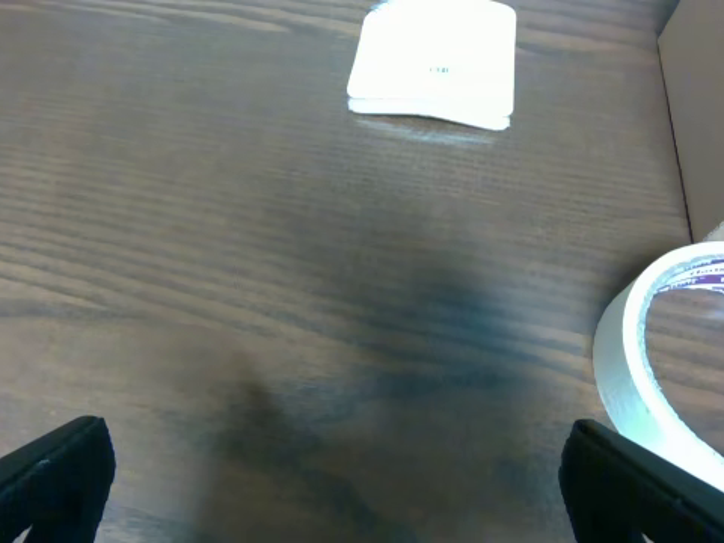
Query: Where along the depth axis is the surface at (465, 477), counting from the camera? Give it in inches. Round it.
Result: Approximately 7 inches.
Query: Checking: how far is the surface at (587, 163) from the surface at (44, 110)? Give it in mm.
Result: The distance is about 271 millimeters.
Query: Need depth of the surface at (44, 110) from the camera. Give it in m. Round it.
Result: About 0.24 meters.
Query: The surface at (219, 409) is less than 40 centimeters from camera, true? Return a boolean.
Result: True
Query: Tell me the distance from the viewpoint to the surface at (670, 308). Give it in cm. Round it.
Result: I'd say 20 centimeters.
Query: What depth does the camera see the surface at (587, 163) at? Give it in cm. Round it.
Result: 23 centimeters from the camera.
